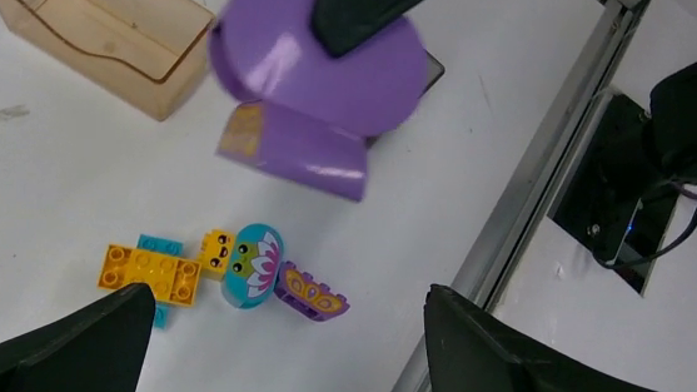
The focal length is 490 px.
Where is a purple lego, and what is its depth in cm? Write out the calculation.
Pixel: (312, 298)
Opposite edges: (277, 276), (338, 315)
Span in pixels = √((338 − 277)² + (315 − 276)²) = 72 px
Real span ≈ 5.6 cm
Depth = focal length × real span / span in pixels = 490 × 5.6 / 72 = 38.1 cm
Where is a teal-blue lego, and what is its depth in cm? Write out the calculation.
Pixel: (148, 242)
Opposite edges: (139, 240), (182, 250)
Span in pixels = √((182 − 139)² + (250 − 240)²) = 44 px
Real span ≈ 3.1 cm
Depth = focal length × real span / span in pixels = 490 × 3.1 / 44 = 34.5 cm
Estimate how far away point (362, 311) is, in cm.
41.6
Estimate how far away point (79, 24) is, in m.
0.427
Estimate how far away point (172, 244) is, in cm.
35.2
